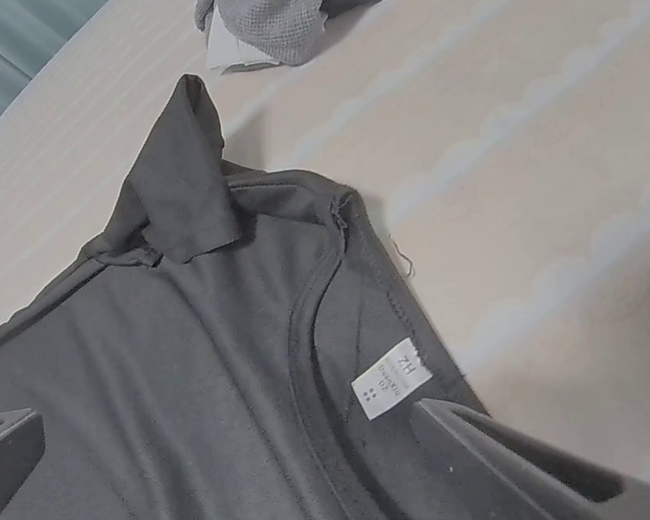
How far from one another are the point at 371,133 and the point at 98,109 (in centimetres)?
43.5

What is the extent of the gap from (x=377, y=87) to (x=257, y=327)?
161mm

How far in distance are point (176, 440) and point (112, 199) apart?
0.783 feet

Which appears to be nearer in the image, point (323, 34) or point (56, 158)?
point (323, 34)

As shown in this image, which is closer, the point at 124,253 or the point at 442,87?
the point at 442,87

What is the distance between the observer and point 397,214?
0.20 metres

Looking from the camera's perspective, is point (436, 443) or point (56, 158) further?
point (56, 158)

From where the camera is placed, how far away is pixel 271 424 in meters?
0.18

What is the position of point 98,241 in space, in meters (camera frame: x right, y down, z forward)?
(-0.181, -0.012, 0.292)

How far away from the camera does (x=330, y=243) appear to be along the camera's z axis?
20.7 centimetres

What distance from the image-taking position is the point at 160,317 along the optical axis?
9.51 inches

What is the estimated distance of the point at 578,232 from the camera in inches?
6.31

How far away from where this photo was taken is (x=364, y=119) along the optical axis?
237mm

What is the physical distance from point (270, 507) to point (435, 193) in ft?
0.53

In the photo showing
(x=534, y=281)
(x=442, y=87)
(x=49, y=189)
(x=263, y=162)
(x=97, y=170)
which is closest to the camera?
(x=534, y=281)

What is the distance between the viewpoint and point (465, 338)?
0.17 meters

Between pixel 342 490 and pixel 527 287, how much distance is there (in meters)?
0.11

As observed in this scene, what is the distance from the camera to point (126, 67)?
0.49 m

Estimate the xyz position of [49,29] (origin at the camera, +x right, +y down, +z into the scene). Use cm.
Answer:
(-94.3, -81.6, 106.5)

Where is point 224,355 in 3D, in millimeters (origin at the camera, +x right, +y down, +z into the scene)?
(-50, 50, 204)

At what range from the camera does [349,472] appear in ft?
0.51

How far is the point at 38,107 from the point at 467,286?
930mm

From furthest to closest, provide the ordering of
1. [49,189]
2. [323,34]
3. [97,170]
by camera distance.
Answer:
1. [49,189]
2. [97,170]
3. [323,34]
